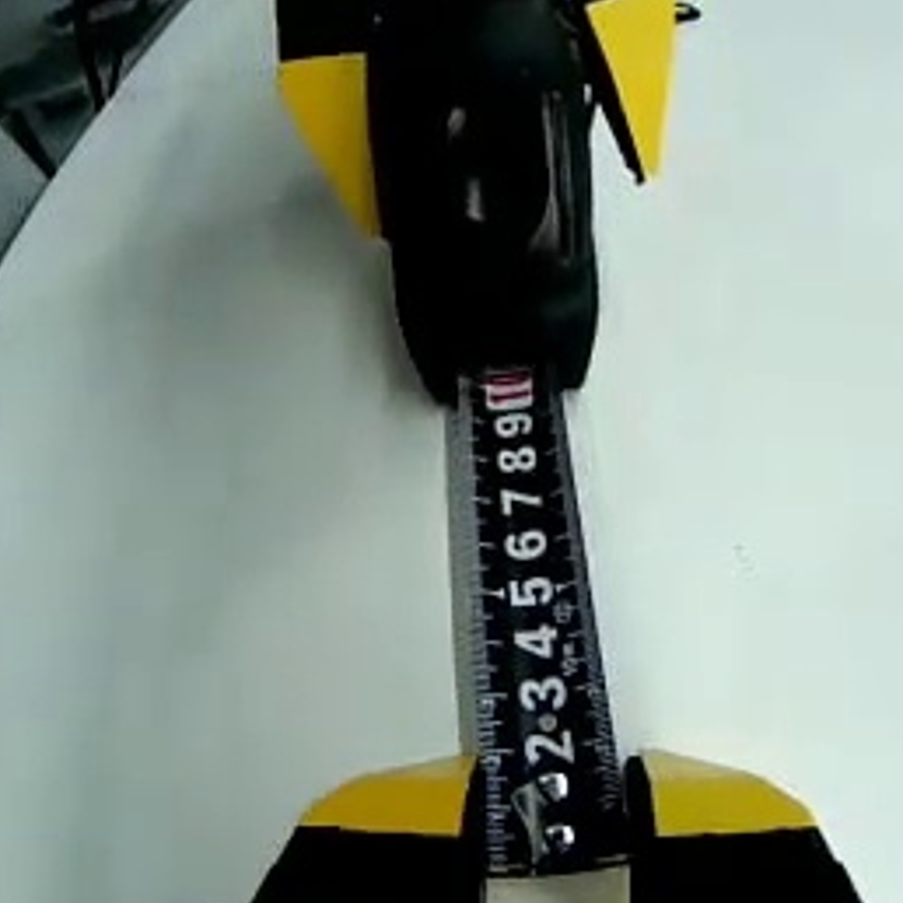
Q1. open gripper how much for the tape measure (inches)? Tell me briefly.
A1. 0.9 inches wide.

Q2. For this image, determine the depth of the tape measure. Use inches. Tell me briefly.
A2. 4.6 inches or so.

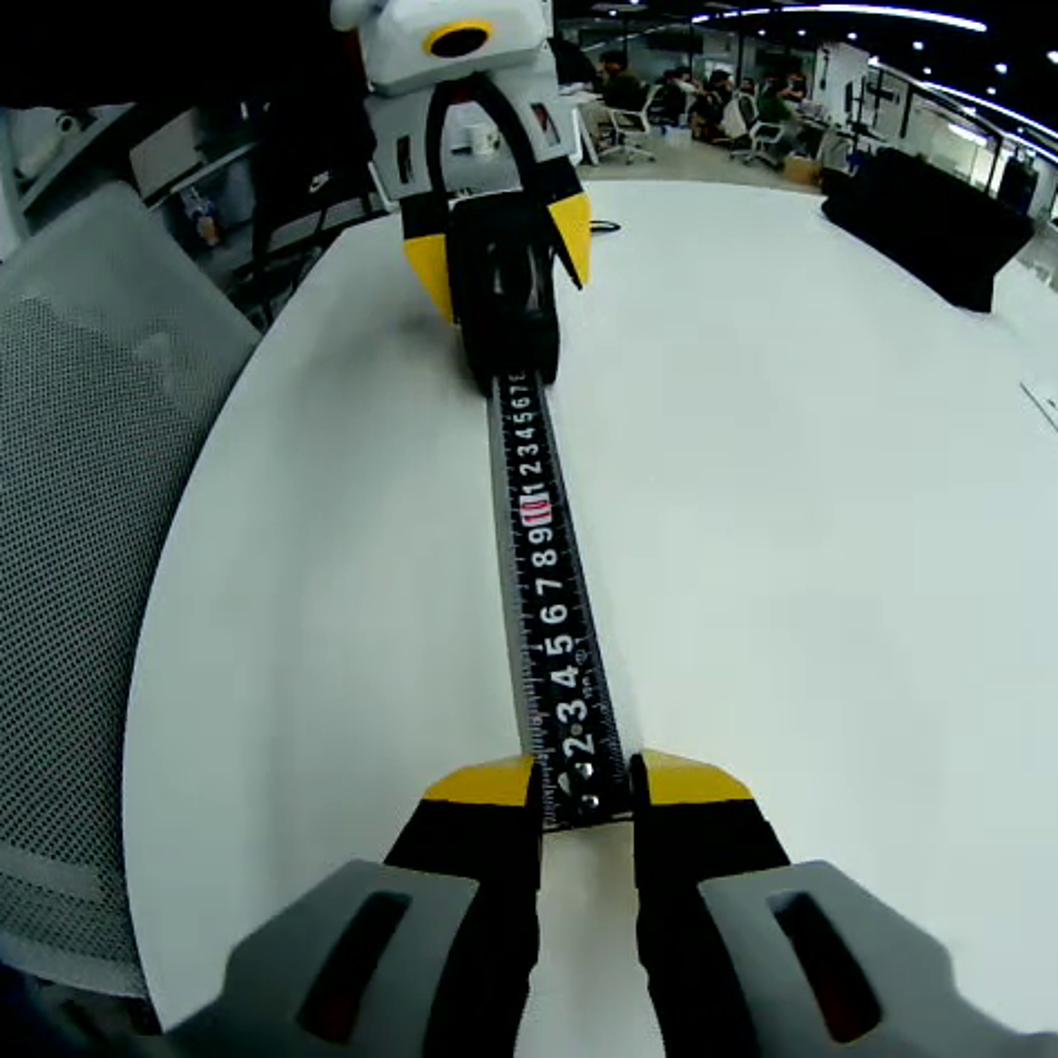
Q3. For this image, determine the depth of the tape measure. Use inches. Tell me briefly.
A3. 4.8 inches or so.

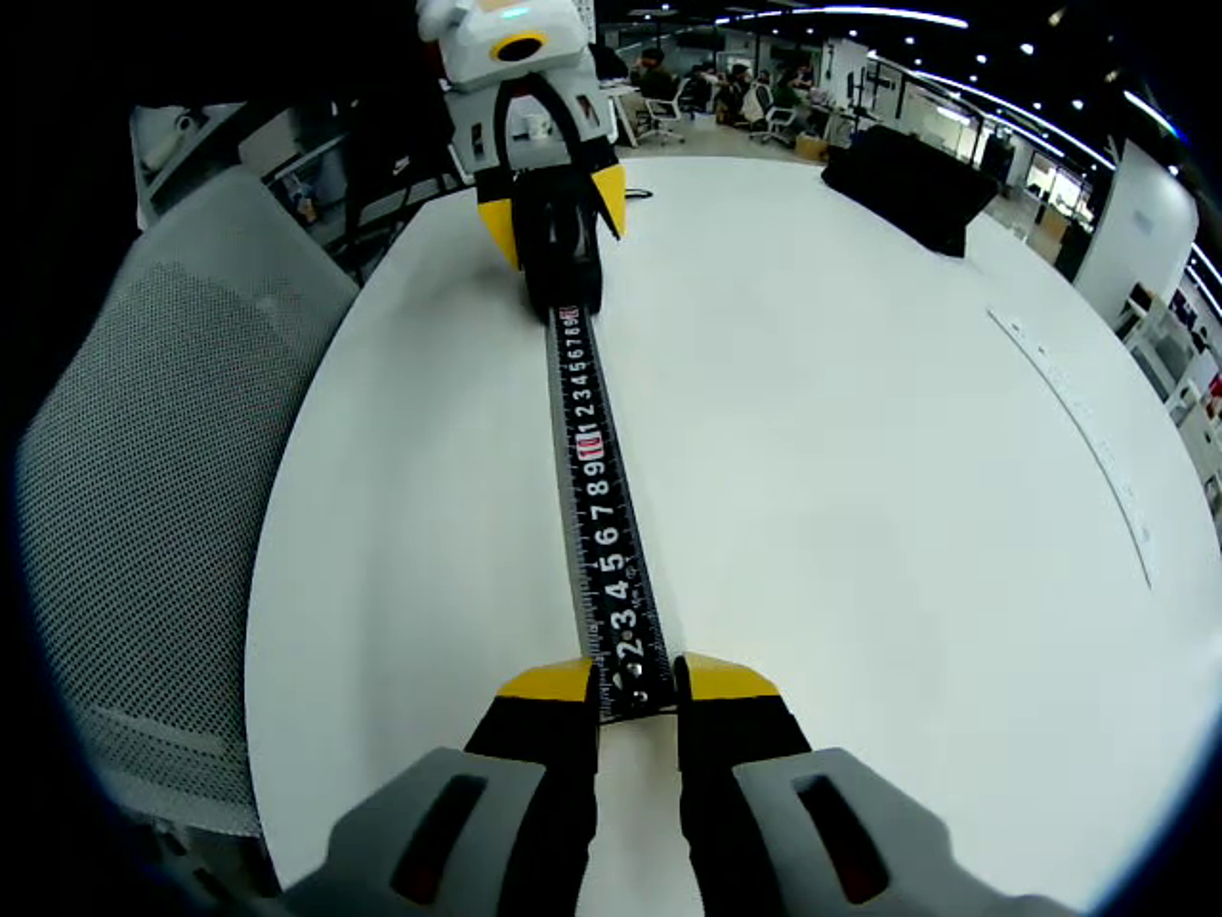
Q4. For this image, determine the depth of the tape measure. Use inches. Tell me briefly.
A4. 5.2 inches or so.

